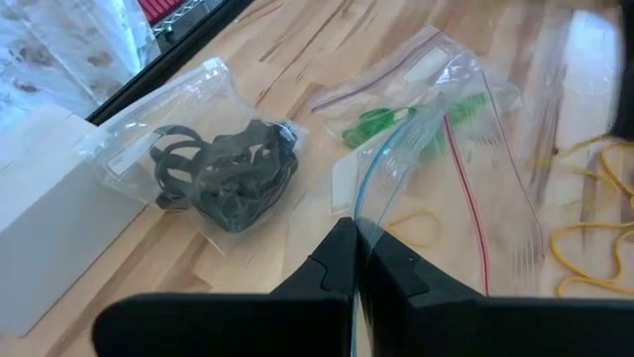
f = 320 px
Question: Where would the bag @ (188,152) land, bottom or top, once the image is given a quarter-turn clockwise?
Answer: top

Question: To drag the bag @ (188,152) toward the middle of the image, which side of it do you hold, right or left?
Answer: right

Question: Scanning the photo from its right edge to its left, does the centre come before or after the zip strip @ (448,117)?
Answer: after

